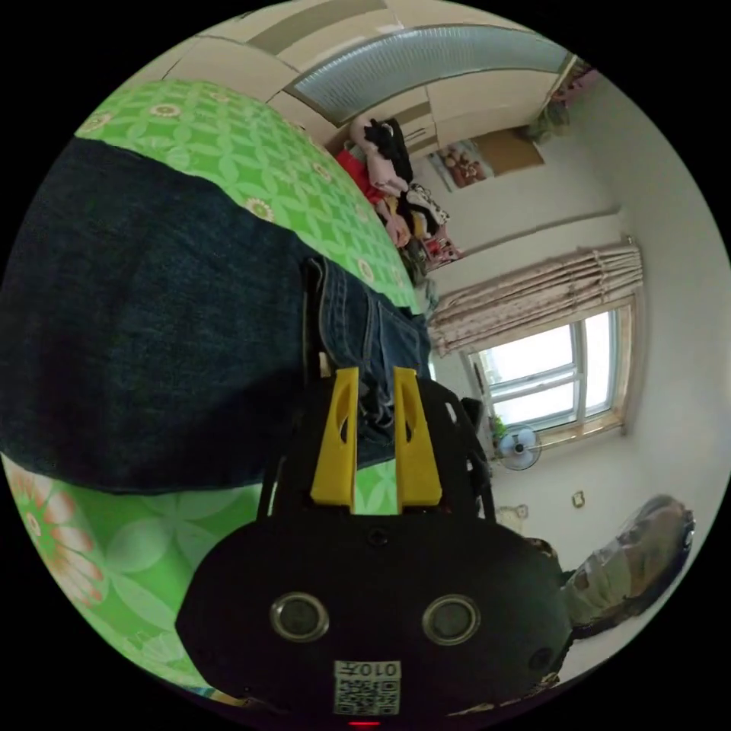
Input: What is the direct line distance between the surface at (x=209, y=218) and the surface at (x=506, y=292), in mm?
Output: Close to 2019 millimeters.
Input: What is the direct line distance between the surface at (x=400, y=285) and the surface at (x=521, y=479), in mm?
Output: Close to 2826 millimeters.
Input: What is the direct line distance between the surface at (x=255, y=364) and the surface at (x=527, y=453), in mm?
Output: Close to 2581 millimeters.
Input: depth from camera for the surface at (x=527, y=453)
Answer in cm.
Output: Its depth is about 181.0 centimeters.
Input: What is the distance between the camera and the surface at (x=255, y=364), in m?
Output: It's 0.173 meters away.
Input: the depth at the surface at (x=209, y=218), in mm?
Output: I'd estimate 140 millimeters.
